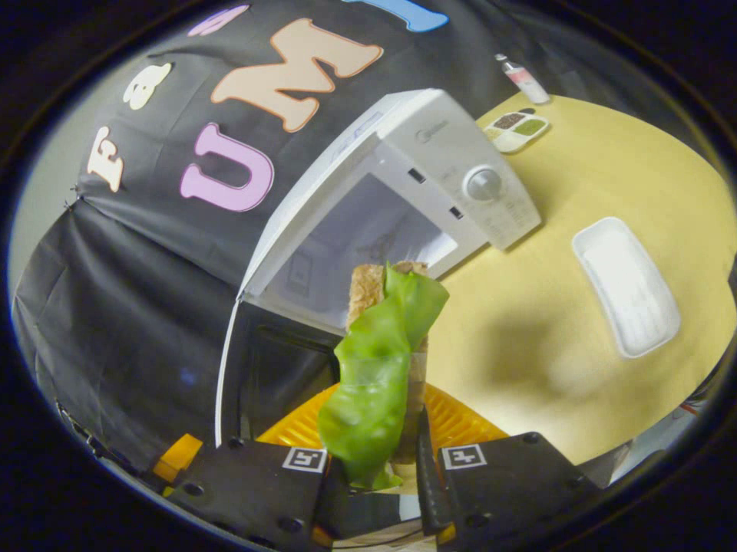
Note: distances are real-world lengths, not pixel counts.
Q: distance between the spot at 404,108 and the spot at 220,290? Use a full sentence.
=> The 3D distance between the spot at 404,108 and the spot at 220,290 comes to 90.7 cm.
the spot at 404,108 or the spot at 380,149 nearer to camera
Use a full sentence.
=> Comparing how far the spot at 404,108 and the spot at 380,149 are from the camera, the nearer is the spot at 404,108.
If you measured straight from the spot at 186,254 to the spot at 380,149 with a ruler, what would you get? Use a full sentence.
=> The straight-line distance between the spot at 186,254 and the spot at 380,149 is 93.4 cm.
